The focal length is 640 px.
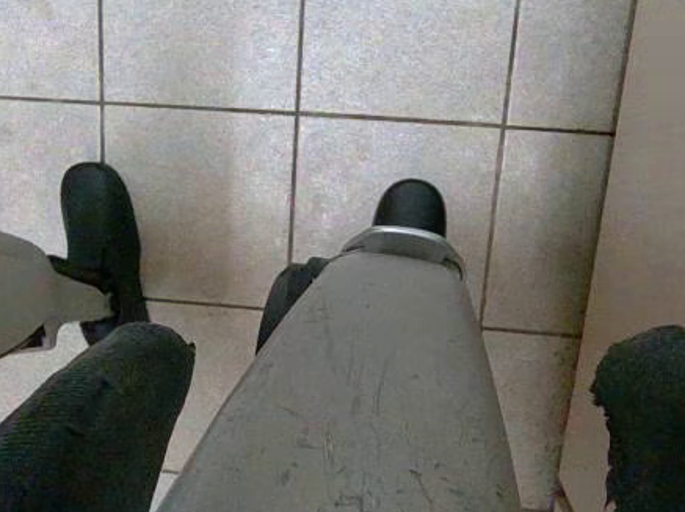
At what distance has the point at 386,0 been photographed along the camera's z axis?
1.839 feet

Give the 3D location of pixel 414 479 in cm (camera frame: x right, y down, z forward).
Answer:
(1.3, 4.2, 11.6)

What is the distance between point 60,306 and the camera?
497 millimetres

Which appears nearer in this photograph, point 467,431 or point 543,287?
point 467,431

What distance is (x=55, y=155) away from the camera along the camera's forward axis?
2.038ft

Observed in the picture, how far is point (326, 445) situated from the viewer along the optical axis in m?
0.125

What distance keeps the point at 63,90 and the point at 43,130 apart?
0.045 metres

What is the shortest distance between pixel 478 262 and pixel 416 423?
0.470 meters

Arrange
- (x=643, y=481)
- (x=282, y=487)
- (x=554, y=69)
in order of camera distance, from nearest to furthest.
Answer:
(x=643, y=481) → (x=282, y=487) → (x=554, y=69)

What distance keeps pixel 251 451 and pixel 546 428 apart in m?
0.548

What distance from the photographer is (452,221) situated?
1.923 feet

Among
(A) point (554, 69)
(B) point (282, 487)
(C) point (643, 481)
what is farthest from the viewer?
(A) point (554, 69)

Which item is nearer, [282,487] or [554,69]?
[282,487]

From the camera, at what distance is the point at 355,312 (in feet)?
0.605

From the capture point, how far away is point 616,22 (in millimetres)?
537

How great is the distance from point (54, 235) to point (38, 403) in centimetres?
62.1

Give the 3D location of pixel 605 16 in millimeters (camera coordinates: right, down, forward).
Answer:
(220, -200, 537)

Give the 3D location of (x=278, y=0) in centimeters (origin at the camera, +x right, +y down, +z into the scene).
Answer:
(-5.7, -22.5, 57.3)

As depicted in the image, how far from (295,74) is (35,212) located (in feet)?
0.971

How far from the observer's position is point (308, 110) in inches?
23.11

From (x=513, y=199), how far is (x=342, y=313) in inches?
16.57

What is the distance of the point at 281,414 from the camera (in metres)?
0.135

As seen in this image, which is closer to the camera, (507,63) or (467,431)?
(467,431)
